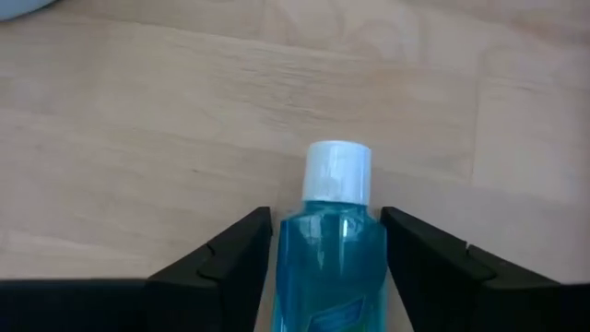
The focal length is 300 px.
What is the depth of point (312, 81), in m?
0.10
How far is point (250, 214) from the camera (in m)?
0.09
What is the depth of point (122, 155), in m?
0.10
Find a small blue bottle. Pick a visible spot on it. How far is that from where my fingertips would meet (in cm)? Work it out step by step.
Where the fingertips would meet: at (325, 217), depth ~ 10.9 cm
Small blue bottle: at (329, 230), depth ~ 8.6 cm
Forward = object depth - fingertip depth = 8.6 - 10.9 = -2.3 cm
Right of the fingertips ~ -0.1 cm
Down from the fingertips ~ 0.0 cm
Distance = sqrt(forward**2 + right**2 + down**2) = sqrt((-2.3)**2 + (-0.1)**2 + 0.0**2) = 2.3 cm
